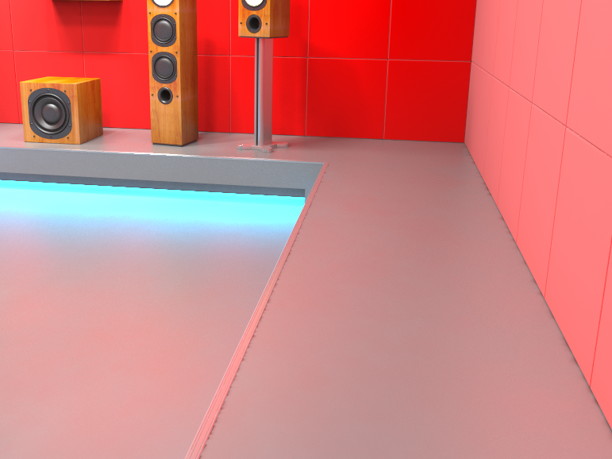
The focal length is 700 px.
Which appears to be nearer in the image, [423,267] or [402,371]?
[402,371]

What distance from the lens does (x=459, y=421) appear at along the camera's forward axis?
1.46 m

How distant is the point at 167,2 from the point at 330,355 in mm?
2818

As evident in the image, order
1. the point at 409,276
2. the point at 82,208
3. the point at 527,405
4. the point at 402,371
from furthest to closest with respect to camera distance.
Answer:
the point at 82,208 > the point at 409,276 > the point at 402,371 > the point at 527,405

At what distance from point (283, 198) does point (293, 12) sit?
3.96 ft

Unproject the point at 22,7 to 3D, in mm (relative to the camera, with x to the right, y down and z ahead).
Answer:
(-1878, -1470, 4518)

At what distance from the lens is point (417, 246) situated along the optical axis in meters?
2.49

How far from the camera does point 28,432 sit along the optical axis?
1776 millimetres

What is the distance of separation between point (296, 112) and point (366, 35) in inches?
25.5

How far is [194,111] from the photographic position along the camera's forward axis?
13.8ft

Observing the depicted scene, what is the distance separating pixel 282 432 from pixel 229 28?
347cm

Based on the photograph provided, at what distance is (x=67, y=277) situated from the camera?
277 cm

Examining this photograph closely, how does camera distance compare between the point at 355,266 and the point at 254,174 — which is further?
the point at 254,174

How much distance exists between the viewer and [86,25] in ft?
14.8

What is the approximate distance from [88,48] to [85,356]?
296 centimetres

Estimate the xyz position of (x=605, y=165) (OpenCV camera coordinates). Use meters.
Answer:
(0.65, -0.14, 1.56)

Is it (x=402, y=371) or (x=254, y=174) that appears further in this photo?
(x=254, y=174)

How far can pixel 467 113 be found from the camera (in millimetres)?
4329

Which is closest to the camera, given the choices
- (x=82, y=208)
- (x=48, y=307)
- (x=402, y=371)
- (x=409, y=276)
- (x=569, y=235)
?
(x=402, y=371)

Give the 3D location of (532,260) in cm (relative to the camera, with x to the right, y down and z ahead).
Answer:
(71, 9, 226)

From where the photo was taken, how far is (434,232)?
266 cm

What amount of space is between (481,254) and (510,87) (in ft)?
2.60

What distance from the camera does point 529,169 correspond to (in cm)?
237
